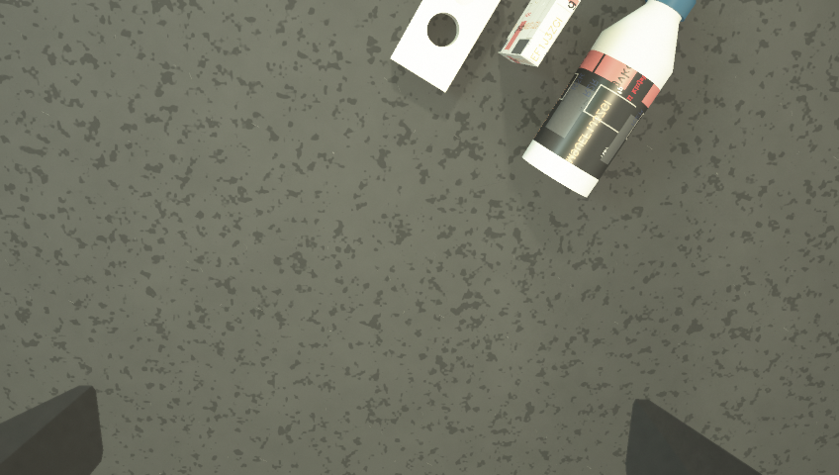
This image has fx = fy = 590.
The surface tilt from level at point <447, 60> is 0 deg.
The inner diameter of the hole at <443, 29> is 23 mm.
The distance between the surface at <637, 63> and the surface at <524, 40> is 80 mm.
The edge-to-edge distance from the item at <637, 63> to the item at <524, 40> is 38 mm.
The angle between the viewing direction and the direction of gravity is 19 deg.
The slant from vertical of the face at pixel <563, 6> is 90 deg.
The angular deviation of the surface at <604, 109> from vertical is 76 deg.
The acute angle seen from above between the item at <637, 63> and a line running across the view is 60 deg.
